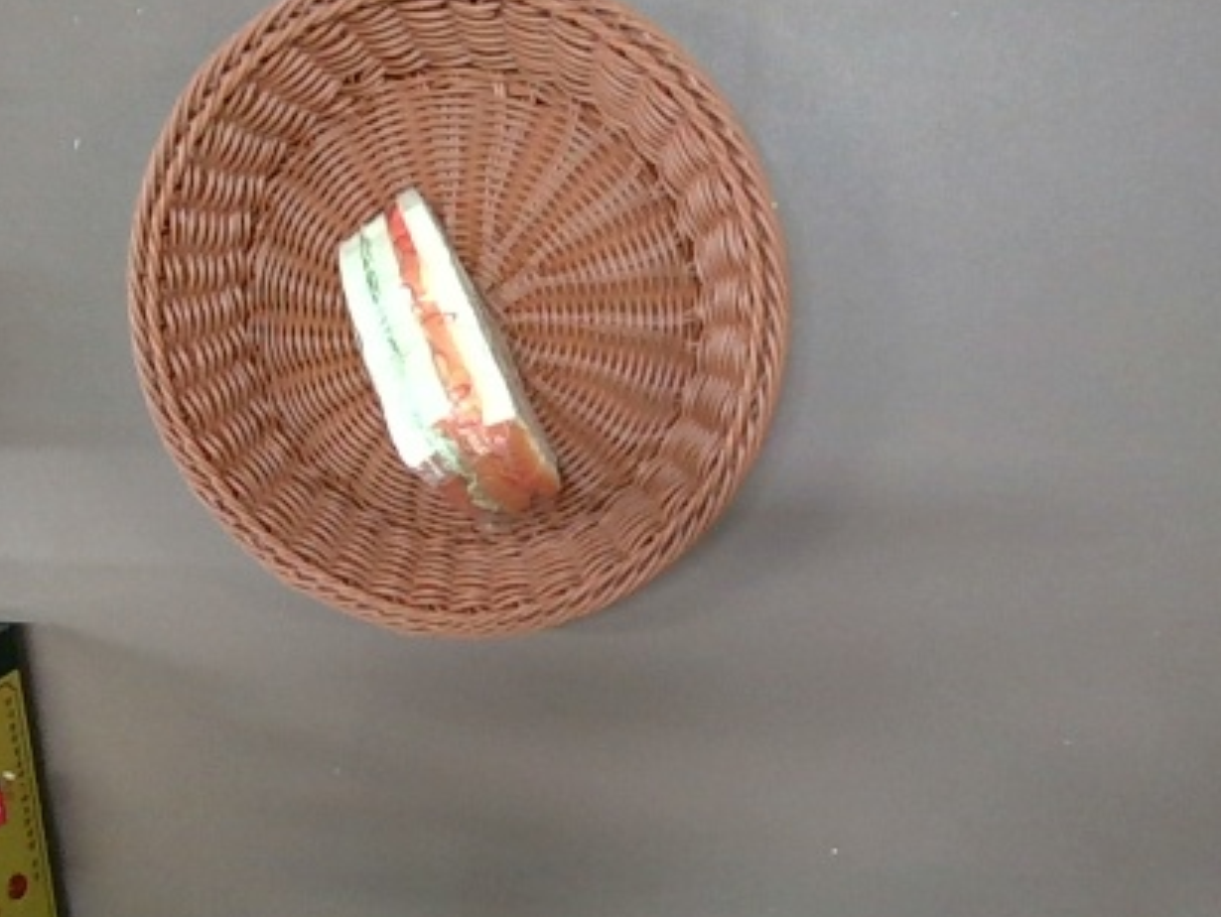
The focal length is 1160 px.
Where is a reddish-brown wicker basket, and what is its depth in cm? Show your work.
Location: (585, 165)
Edge pixels: (132, 294), (784, 294)
Size in the image = 784 - 132 = 652 px
Real size ≈ 29.1 cm
Distance from the camera = focal length × real size / size in the image = 1160 × 29.1 / 652 = 51.8 cm
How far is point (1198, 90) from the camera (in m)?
0.500
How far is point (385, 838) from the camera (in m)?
0.651
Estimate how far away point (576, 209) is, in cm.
53.3
